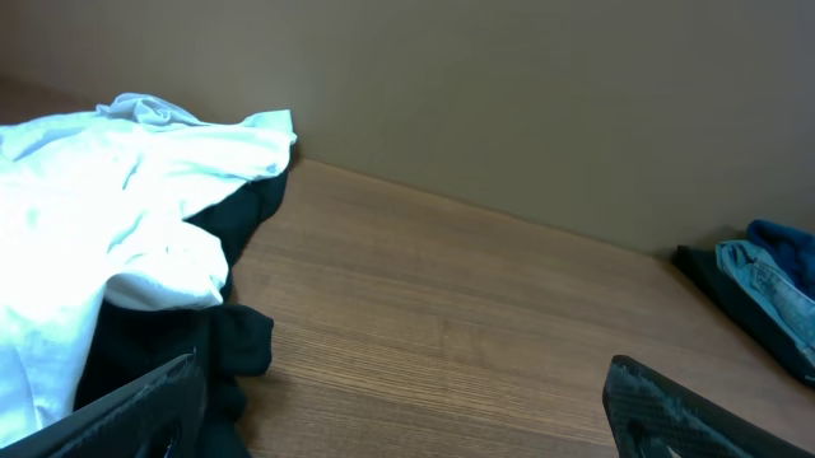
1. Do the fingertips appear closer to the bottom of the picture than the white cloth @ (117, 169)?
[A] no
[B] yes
[B]
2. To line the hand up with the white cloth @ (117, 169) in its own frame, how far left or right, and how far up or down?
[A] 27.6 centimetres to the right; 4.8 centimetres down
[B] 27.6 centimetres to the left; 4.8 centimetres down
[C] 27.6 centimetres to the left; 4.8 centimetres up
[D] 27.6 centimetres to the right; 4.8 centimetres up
[B]
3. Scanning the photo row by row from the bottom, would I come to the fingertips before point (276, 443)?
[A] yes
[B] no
[B]
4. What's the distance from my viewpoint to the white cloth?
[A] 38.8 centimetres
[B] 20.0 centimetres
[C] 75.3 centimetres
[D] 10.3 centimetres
[A]
